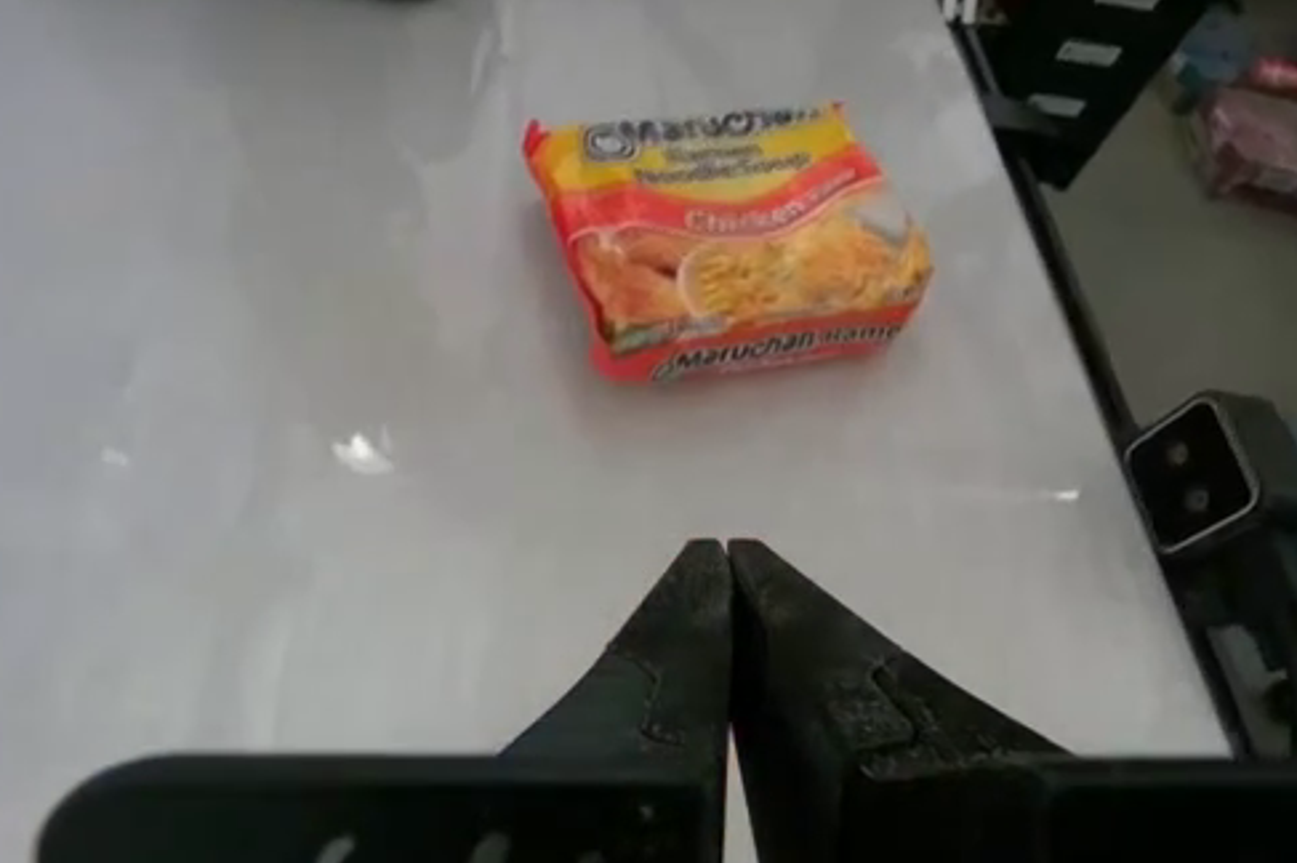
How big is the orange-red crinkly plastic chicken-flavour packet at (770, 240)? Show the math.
Real span ≈ 12.6 cm
Opposite edges: (566, 253), (920, 231)
Span in pixels = sqrt((920 - 566)^2 + (253 - 231)^2) = 355 px
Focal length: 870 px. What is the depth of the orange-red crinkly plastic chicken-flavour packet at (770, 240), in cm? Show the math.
Distance = focal length * real span / span in pixels = 870 * 12.6 / 355 = 30.9 cm
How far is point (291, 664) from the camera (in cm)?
23.1
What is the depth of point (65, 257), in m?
0.287
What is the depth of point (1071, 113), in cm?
64.6
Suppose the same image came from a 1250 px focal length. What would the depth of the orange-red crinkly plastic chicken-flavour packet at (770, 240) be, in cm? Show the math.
Distance = focal length * real span / span in pixels = 1250 * 12.6 / 355 = 44.4 cm
